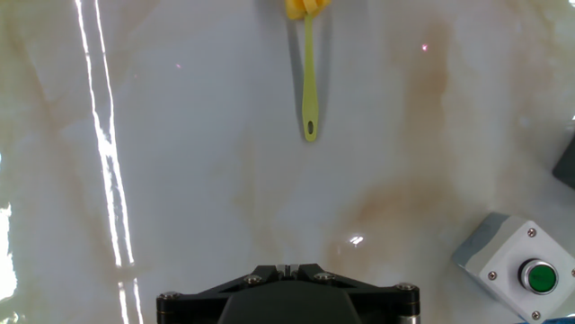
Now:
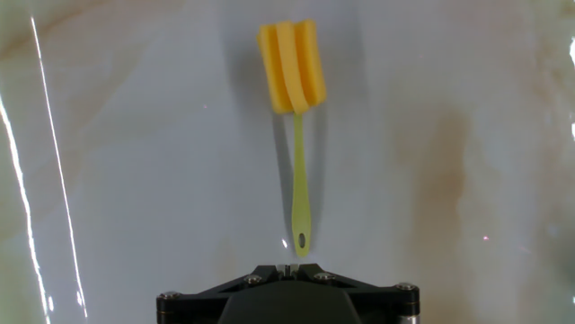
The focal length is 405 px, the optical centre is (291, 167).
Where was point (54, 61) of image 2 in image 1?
out of view
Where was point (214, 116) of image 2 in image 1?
[239, 23]
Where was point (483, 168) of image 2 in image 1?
[464, 68]
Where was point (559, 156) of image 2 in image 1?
[528, 58]
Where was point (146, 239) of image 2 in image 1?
[181, 125]
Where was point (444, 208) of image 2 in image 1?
[430, 102]
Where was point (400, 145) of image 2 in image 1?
[394, 48]
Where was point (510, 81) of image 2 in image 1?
out of view
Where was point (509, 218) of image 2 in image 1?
[486, 110]
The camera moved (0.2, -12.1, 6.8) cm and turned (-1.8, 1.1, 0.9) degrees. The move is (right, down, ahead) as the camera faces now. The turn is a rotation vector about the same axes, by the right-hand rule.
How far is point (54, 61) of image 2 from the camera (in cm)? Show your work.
Match in image 1: out of view, so can't triangulate
Depth by eye ≈ 36.1 cm
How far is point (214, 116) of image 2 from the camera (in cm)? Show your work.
Match in image 1: (239, 23)
Lens distortion: small
With the camera's turn undone = (239, 23) rotated by (1.8, -1.1, -0.9) degrees = (228, 9)
Disparity in y = 9 - 116 = -107 px
Pixels from centre = 9 - 167 = -158 px
Depth = (focal length × move down - pixels from centre × move ahead) / disparity = (405 × (-12.1) - (-158) × 6.8) / (-107) = (-4900.5 - (-1074.4)) / (-107) = -3826.1 / (-107) = 35.8 cm
